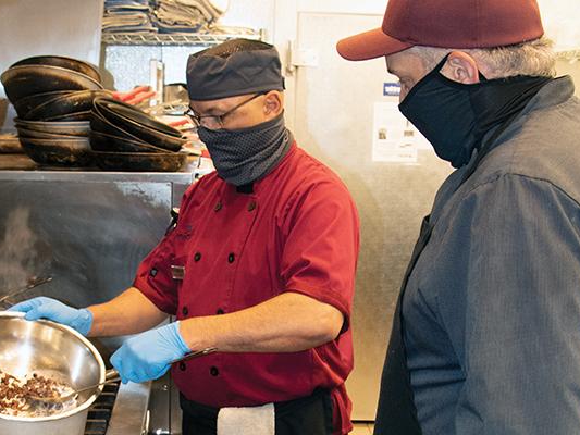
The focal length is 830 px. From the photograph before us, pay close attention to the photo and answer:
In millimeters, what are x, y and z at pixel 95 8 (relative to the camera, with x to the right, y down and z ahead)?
(-802, -863, 3375)

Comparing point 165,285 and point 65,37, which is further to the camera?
point 65,37

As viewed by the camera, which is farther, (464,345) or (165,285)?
(165,285)

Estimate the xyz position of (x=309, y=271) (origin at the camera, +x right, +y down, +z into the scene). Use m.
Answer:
(0.04, 0.11, 1.70)

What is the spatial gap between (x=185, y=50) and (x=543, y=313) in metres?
3.44

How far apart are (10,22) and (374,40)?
2.39m

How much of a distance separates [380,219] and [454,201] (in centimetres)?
324

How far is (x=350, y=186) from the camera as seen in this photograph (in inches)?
173

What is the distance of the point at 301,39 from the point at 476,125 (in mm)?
3085

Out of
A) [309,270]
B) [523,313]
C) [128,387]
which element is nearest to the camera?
[523,313]

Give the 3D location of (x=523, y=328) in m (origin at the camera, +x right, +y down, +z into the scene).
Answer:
(0.30, 0.14, 1.06)

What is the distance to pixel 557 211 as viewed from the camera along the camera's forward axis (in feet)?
3.52

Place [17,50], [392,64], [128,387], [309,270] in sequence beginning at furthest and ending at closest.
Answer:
[17,50] > [128,387] > [309,270] > [392,64]

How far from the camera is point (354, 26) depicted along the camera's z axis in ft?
14.1

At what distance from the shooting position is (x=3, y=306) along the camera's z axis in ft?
6.73

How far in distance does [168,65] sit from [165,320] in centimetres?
236

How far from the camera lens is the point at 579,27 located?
415 centimetres

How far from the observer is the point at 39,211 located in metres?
2.18

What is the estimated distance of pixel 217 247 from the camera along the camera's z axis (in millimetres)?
1948

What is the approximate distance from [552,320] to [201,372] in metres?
1.04

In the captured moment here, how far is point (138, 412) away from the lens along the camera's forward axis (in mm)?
1908

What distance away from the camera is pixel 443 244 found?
46.2 inches
